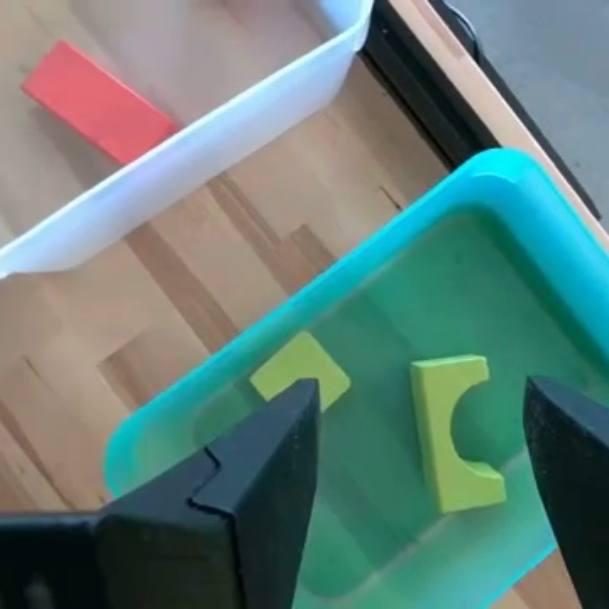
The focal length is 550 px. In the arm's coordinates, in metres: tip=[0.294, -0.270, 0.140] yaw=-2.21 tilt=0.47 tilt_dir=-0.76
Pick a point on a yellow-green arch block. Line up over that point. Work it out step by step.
Yellow-green arch block: at (464, 482)
Going straight down, the gripper lands at: (378, 380)
Gap right in the image ≈ 0.034 m
Gap up in the image ≈ -0.042 m
Image right, in the arm's axes = (cos(yaw), sin(yaw)) = (cos(-2.21), sin(-2.21)) = (-0.597, -0.803)
Image up, in the arm's axes = (-sin(yaw), cos(yaw)) = (0.803, -0.597)
Move = gap right × image right + gap up × image up = 0.034 × (-0.597, -0.803) + (-0.042) × (0.803, -0.597) = (-0.054, -0.002) m
Goal = tip + move = (0.294, -0.270) + (-0.054, -0.002) = (0.240, -0.272) m
Distance to move = √((-0.054)² + (-0.002)²) = 0.054 m
Already lined up (within 0.02 m)? 0.054 ≥ 0.02, so no
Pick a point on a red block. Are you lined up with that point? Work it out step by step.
Red block: at (70, 85)
Going straight down, the gripper lands at: (378, 380)
Gap right in the image ≈ -0.136 m
Gap up in the image ≈ 0.127 m
Image right, in the arm's axes = (cos(yaw), sin(yaw)) = (cos(-2.21), sin(-2.21)) = (-0.597, -0.803)
Image up, in the arm's axes = (-sin(yaw), cos(yaw)) = (0.803, -0.597)
Move = gap right × image right + gap up × image up = -0.136 × (-0.597, -0.803) + 0.127 × (0.803, -0.597) = (0.183, 0.033) m
Goal = tip + move = (0.294, -0.270) + (0.183, 0.033) = (0.477, -0.237) m
Distance to move = √(0.183² + 0.033²) = 0.186 m
Lined up (within 0.02 m)? 0.186 ≥ 0.02, so no
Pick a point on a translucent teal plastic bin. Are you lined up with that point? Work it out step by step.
Translucent teal plastic bin: at (484, 278)
Going straight down, the gripper lands at: (378, 380)
Gap right in the image ≈ 0.051 m
Gap up in the image ≈ 0.049 m
Image right, in the arm's axes = (cos(yaw), sin(yaw)) = (cos(-2.21), sin(-2.21)) = (-0.597, -0.803)
Image up, in the arm's axes = (-sin(yaw), cos(yaw)) = (0.803, -0.597)
Move = gap right × image right + gap up × image up = 0.051 × (-0.597, -0.803) + 0.049 × (0.803, -0.597) = (0.009, -0.070) m
Goal = tip + move = (0.294, -0.270) + (0.009, -0.070) = (0.303, -0.340) m
Distance to move = √(0.009² + (-0.070)²) = 0.071 m
Lined up (within 0.02 m)? 0.071 ≥ 0.02, so no
